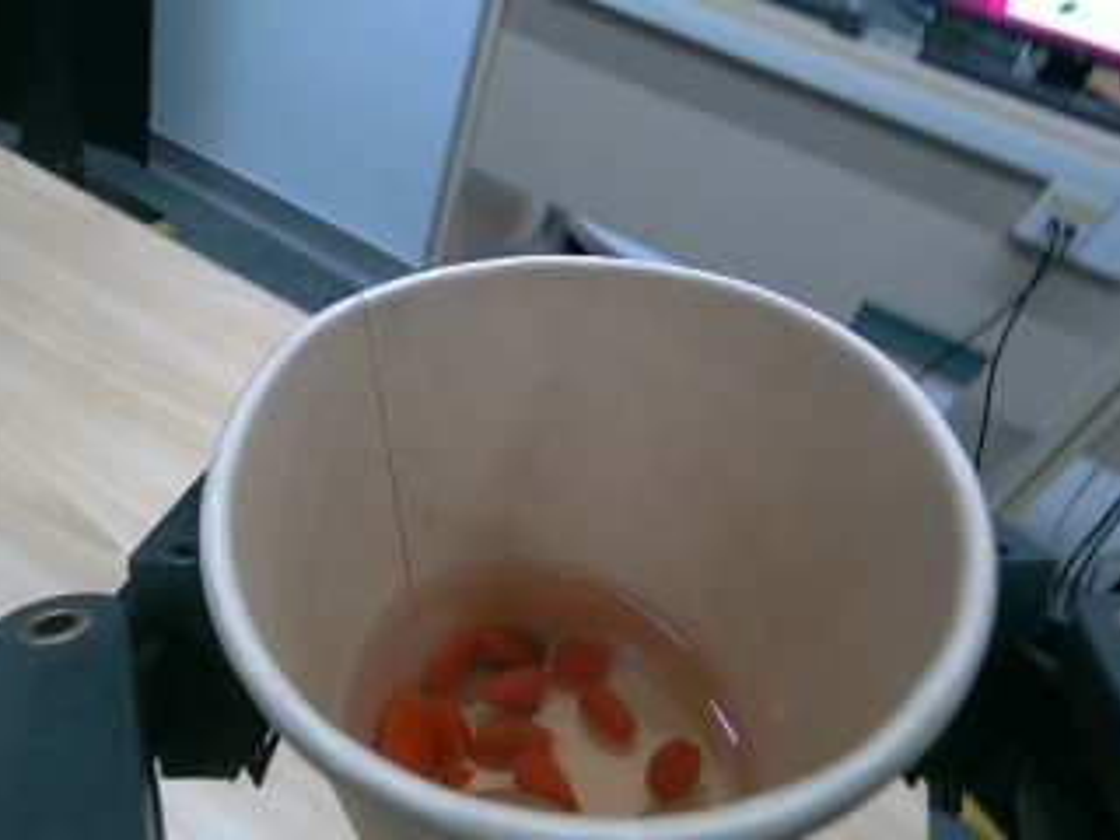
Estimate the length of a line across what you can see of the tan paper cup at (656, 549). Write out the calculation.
Real size ≈ 6.8 cm
Edges: (204, 549), (992, 549)
Apparent size = 992 − 204 = 788 px
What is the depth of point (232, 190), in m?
1.75
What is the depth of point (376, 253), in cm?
165.4
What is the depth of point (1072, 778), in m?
0.06
